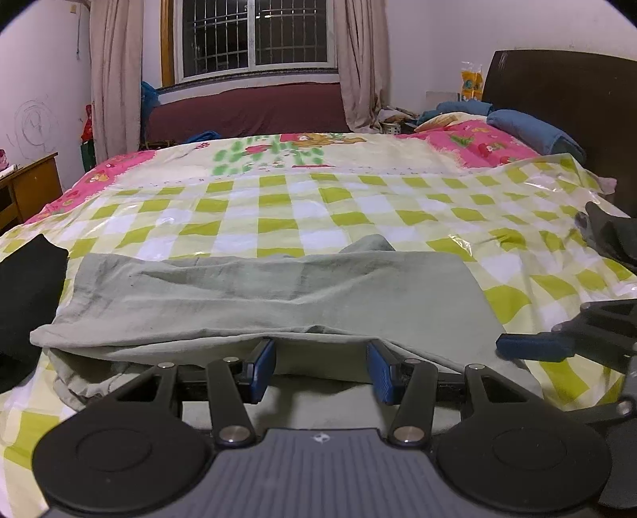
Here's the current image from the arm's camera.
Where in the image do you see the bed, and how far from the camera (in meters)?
(x=255, y=167), 0.70 m
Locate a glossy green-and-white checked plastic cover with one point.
(x=303, y=207)
